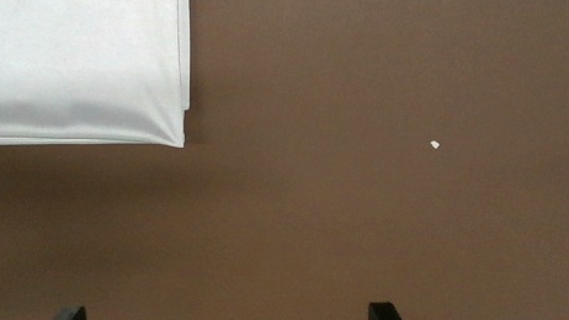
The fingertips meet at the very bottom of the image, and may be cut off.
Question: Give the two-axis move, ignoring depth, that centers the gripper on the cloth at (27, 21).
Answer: The offset is 229 mm left and 141 mm up.

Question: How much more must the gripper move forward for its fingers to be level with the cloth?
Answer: Approx. 349 mm.

